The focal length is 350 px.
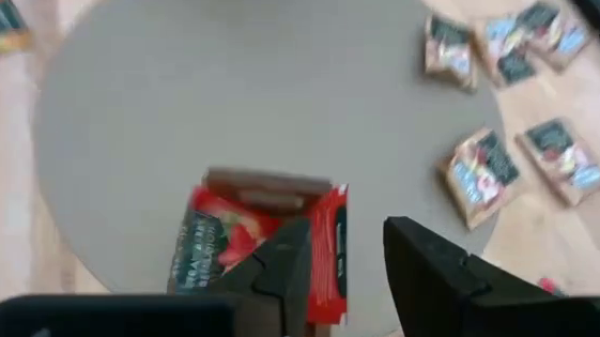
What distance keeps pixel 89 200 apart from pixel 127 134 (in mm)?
53

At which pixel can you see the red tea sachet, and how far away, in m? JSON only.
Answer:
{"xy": [234, 243], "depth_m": 0.190}

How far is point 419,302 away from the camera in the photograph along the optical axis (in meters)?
0.077

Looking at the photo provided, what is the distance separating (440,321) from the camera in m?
0.068

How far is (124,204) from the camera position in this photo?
0.238 meters

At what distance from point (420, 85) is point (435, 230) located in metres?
0.136

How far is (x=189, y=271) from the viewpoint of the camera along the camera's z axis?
0.580 feet

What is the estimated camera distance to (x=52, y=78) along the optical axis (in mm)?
268

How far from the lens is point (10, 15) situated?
0.281 meters

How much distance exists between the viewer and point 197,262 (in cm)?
17.9

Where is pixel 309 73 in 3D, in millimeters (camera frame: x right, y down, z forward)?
(9, -83, 302)

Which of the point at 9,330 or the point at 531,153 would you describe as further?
the point at 531,153

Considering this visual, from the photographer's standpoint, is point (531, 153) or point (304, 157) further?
point (531, 153)

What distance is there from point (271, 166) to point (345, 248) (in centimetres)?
11.2

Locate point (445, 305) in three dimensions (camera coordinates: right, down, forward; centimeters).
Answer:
(2.8, 2.6, 6.6)

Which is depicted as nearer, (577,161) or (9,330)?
(9,330)

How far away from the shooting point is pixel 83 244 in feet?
0.738

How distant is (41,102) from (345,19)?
0.264 m
